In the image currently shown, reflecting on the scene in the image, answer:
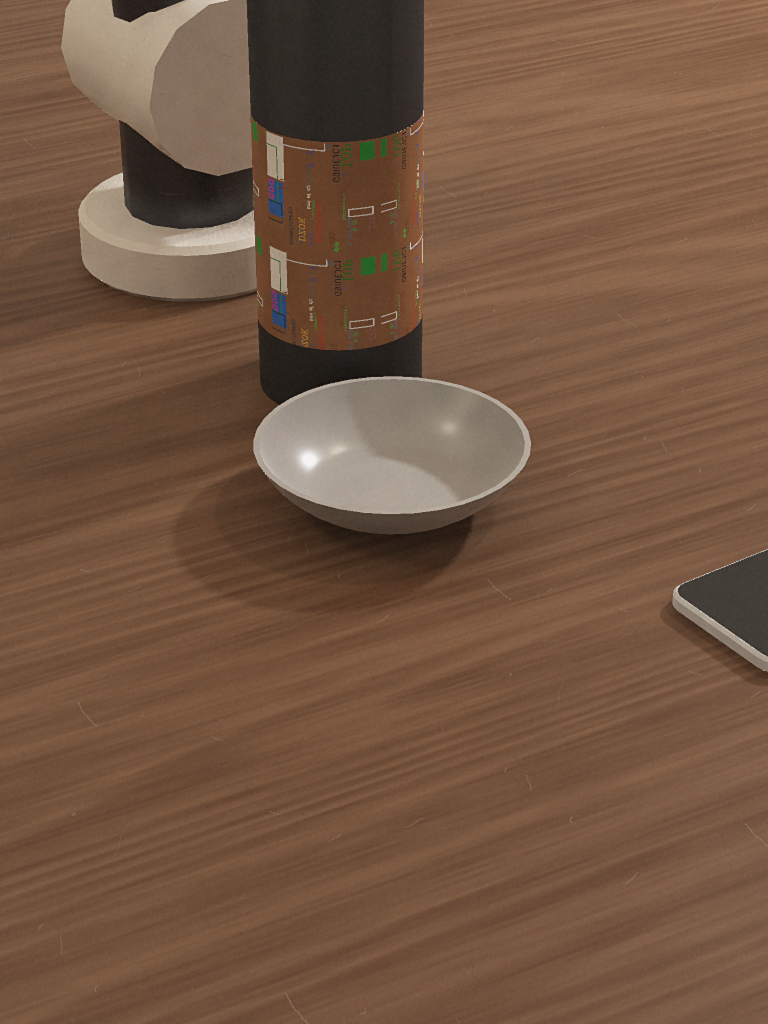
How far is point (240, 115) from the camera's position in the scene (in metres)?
1.297

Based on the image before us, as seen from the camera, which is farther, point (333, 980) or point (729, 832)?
point (729, 832)

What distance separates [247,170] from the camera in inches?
52.89

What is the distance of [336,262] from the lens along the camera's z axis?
1170 mm

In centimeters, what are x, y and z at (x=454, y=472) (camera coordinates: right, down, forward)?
(3.5, -2.0, 116.0)

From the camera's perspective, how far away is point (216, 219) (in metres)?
1.340

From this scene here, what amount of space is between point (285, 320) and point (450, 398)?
0.096m

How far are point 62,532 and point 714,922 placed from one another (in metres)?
0.399

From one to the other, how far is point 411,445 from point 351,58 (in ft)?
0.649

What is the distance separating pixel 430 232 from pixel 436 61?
29.6 centimetres

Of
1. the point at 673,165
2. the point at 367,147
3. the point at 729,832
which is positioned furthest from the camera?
the point at 673,165

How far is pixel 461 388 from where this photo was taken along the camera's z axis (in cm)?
117.7

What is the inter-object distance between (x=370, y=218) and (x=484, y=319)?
6.72 inches

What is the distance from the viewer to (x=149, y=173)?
1.326 m

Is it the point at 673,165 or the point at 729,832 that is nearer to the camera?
the point at 729,832

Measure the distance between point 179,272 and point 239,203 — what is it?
59mm

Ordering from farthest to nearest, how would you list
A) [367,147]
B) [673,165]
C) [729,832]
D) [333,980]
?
[673,165], [367,147], [729,832], [333,980]

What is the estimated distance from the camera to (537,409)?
1.224m

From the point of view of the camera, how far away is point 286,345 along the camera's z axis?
120.6cm

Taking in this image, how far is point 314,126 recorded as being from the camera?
3.720ft

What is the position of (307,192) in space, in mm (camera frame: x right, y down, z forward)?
(-38, -159, 1153)

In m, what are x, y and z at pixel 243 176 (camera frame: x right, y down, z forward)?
(-0.082, -0.195, 1.341)
